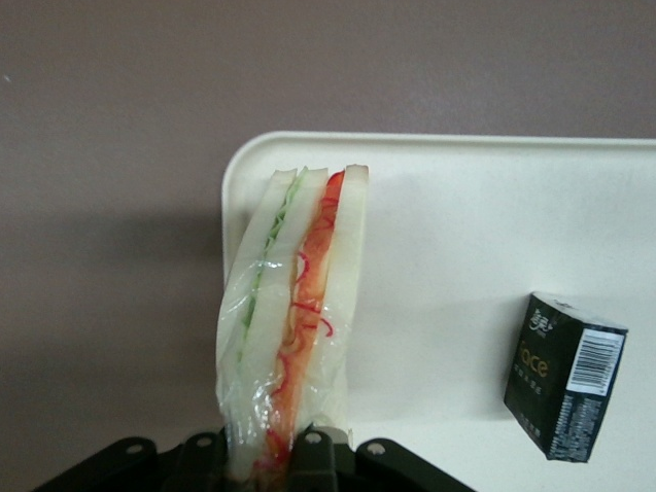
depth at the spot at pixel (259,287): 135mm
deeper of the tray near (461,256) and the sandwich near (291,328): The tray
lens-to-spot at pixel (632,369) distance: 249mm
